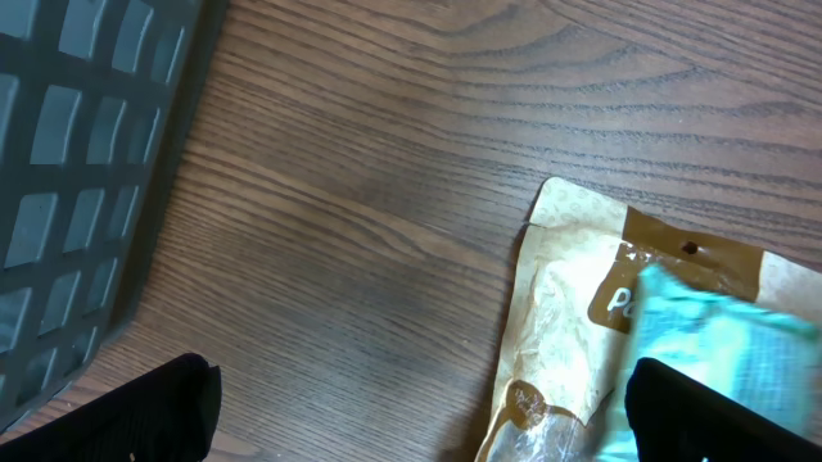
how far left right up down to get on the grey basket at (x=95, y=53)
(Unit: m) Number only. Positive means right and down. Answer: -0.108, -0.065
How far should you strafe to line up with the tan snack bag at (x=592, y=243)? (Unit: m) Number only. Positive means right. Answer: 0.089
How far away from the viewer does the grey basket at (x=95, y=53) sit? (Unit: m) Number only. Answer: 0.141
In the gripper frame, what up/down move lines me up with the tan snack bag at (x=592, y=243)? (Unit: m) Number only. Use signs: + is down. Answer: 0.023
